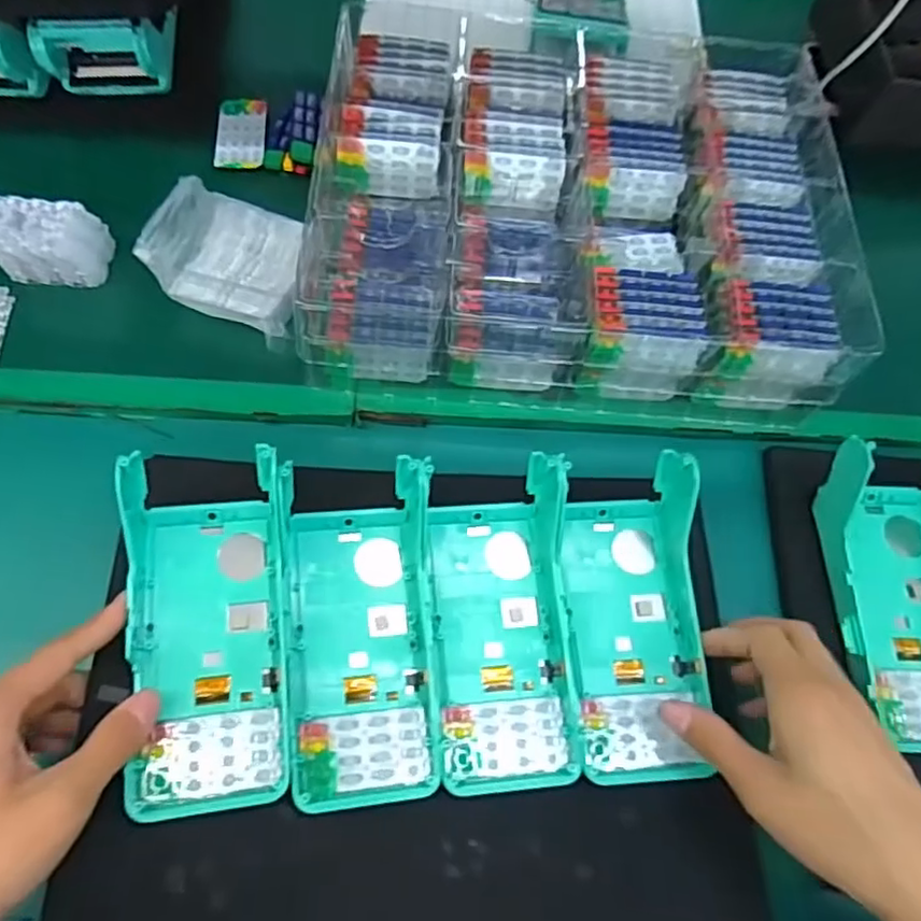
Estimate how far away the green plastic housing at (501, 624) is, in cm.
35.6
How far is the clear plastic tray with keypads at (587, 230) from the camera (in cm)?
46.0
